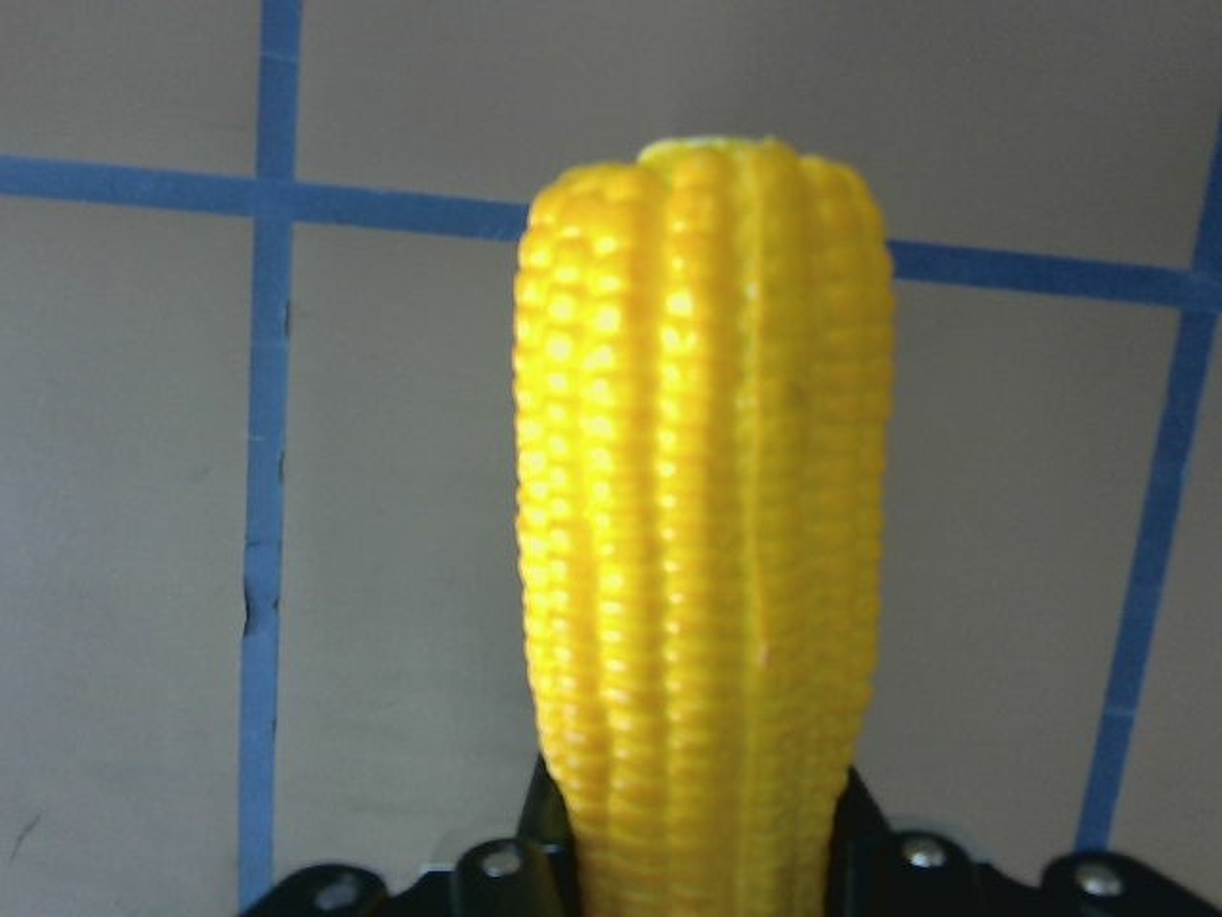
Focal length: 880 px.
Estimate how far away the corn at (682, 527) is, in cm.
11.5
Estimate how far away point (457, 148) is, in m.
0.222
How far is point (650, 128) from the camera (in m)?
0.220
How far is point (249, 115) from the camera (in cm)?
22.1
